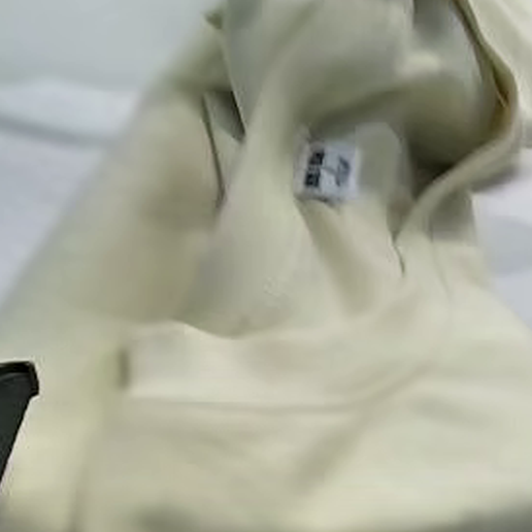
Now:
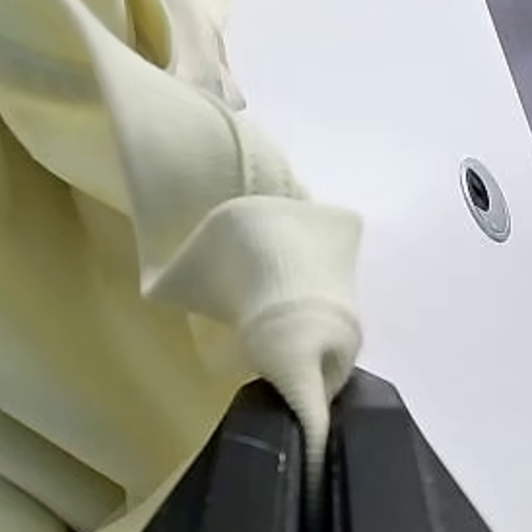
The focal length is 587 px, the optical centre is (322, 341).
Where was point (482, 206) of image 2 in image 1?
out of view
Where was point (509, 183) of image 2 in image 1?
out of view
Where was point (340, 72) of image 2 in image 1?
out of view
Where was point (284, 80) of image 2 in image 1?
out of view
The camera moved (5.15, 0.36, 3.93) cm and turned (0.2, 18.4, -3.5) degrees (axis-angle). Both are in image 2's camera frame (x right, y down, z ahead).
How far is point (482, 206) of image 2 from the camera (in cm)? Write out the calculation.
In image 1: out of view, so can't triangulate
Depth by eye: about 37.1 cm
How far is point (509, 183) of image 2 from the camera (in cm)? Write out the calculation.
In image 1: out of view, so can't triangulate
Depth by eye: about 42.1 cm
